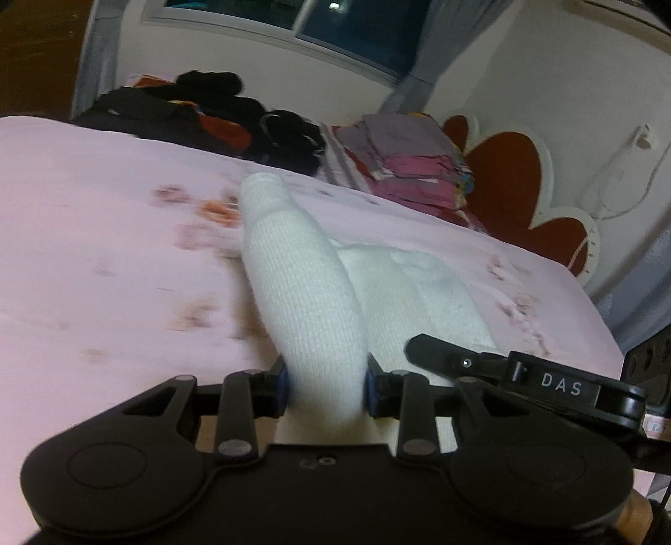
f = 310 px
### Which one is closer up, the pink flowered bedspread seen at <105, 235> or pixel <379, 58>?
The pink flowered bedspread seen at <105, 235>.

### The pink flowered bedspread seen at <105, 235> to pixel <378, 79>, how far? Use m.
1.918 meters.

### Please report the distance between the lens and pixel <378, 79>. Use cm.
162.7 centimeters.

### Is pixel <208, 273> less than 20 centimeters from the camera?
No.

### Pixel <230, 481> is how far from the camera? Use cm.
5.0 centimeters.

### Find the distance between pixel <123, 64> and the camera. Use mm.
1119 millimeters.

